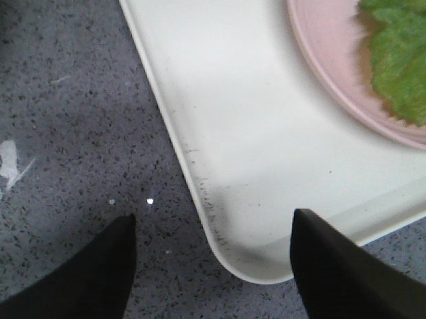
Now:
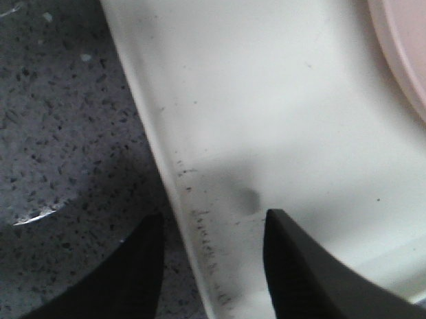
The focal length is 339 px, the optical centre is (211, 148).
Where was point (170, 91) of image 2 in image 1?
[180, 99]
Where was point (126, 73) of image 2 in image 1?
[152, 88]
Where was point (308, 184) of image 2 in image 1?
[277, 160]
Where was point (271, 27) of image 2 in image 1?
[242, 59]
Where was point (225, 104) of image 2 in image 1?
[215, 107]
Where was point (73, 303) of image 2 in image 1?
on the gripper
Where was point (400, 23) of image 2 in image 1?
[325, 53]
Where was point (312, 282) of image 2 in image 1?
on the gripper
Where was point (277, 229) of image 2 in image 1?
on the gripper
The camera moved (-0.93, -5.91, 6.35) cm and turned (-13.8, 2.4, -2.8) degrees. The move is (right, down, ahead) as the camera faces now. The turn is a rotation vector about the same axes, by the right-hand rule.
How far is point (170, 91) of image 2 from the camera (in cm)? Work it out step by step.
Same point in image 1: (180, 99)
Lens distortion: small
Corrected for the turn = (180, 99) rotated by (13.8, -2.4, 2.8) degrees = (168, 8)
Shift in y = 8 − 91 = -83 px
Pixels from centre = 8 − 148 = -140 px
Depth = (focal length × move down − pixels from centre × move ahead) ÷ shift = (339 × (-5.91) − (-140) × 6.35) ÷ (-83) = (-2003.49 − (-889)) ÷ (-83) = -1114.49 ÷ (-83) = 13.4 cm
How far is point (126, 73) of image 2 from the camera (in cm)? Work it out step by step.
Same point in image 1: (152, 88)
Lens distortion: small
Corrected for the turn = (152, 88) rotated by (13.8, -2.4, 2.8) degrees = (137, -6)
Shift in y = -6 − 73 = -79 px
Pixels from centre = -6 − 148 = -154 px
Depth = (focal length × move down − pixels from centre × move ahead) ÷ shift = (339 × (-5.91) − (-154) × 6.35) ÷ (-79) = (-2003.49 − (-977.9)) ÷ (-79) = -1025.59 ÷ (-79) = 13.0 cm
